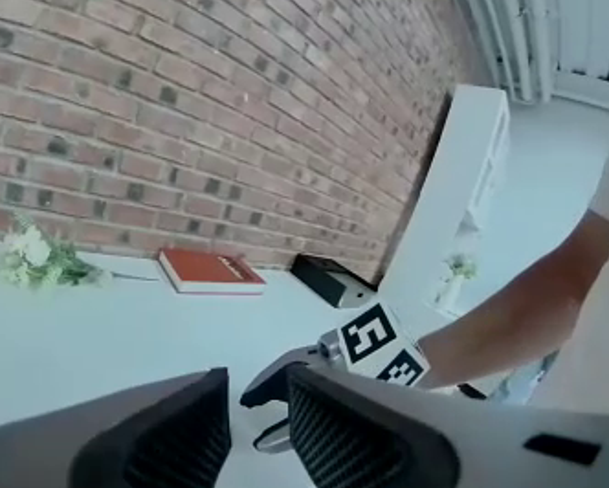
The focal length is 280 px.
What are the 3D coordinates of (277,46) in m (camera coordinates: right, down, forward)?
(-0.056, -0.540, 0.653)

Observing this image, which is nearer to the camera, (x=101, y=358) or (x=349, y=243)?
(x=101, y=358)

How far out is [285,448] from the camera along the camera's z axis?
0.250 meters

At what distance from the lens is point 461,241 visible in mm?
1819

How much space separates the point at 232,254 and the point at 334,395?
78.9 centimetres

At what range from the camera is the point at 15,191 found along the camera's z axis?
1.212 ft

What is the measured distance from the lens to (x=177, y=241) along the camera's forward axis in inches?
27.05

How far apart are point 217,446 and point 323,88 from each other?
36.82 inches

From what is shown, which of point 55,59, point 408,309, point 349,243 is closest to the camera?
point 55,59

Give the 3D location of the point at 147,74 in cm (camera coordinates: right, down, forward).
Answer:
(-32.6, -36.8, 47.0)

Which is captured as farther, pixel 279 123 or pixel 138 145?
pixel 279 123

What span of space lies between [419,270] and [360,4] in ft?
3.993

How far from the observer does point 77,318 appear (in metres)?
0.343

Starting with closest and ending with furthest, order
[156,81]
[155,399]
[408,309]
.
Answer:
[155,399], [156,81], [408,309]

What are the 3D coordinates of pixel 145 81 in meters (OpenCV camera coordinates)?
(-0.330, -0.352, 0.473)

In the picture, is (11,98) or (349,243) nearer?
(11,98)

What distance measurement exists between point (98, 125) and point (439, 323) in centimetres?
154.6

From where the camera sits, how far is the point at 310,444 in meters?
0.088

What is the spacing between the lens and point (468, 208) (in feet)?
4.328

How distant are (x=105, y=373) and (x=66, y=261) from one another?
24.6 cm

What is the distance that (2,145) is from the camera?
12.62 inches

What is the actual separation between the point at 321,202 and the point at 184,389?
0.979m

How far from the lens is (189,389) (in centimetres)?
8.6
